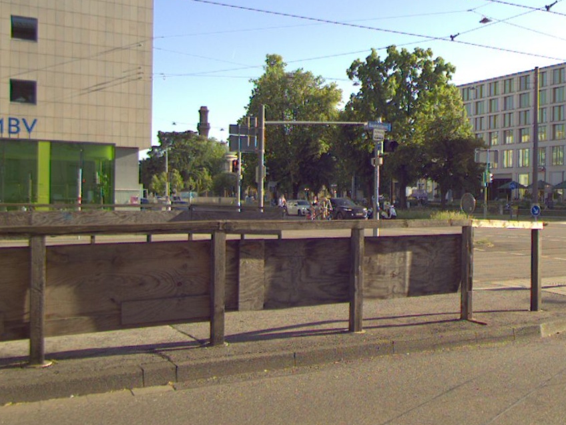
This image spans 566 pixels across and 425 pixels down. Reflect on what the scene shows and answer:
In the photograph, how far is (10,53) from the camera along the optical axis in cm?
3696

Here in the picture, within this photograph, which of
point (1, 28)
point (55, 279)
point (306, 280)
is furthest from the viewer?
point (1, 28)

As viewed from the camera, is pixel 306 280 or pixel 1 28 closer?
pixel 306 280

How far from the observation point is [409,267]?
676 centimetres

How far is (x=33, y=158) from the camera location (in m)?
33.2

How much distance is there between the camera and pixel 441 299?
8.37 meters

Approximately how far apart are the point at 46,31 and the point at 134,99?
5734mm

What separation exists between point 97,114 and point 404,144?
1250 inches

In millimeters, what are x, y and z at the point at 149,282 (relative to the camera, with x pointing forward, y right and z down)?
(5641, -1094, 557)

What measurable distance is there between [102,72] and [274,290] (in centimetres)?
3535

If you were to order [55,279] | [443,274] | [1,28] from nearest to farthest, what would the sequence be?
[55,279]
[443,274]
[1,28]

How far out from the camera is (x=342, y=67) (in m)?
66.9

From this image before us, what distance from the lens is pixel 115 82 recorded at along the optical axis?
39244 millimetres

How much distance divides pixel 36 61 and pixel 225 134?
11.5 metres

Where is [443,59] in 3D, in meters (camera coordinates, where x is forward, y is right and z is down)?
(65.94, 16.61, -15.13)

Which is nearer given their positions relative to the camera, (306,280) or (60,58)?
(306,280)

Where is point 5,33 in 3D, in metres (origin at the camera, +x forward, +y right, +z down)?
(36.88, -14.77, -9.26)

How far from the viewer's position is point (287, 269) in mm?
6245

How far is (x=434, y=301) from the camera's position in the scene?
8.09 m

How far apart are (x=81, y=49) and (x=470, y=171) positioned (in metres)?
34.4

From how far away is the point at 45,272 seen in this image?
538cm

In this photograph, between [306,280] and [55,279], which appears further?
[306,280]

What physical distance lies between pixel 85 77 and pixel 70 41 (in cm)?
201
